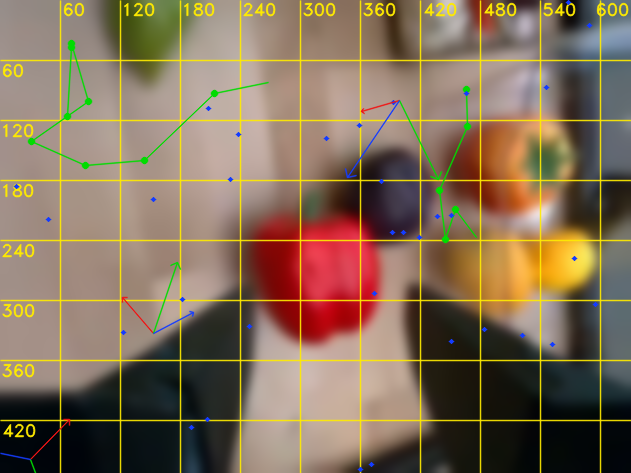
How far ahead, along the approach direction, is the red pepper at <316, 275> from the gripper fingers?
about 12.1 cm
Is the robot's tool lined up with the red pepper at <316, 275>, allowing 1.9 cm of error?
no
